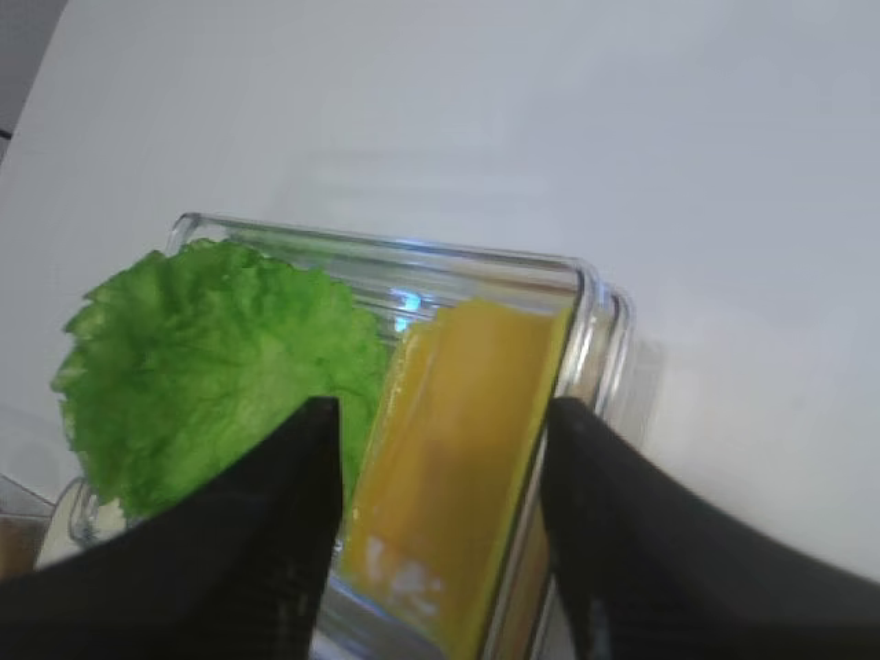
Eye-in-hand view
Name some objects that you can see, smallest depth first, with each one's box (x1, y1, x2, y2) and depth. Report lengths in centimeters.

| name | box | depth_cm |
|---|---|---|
| clear plastic container | [168, 213, 632, 660] | 24.9 |
| green lettuce leaf | [52, 239, 388, 517] | 27.1 |

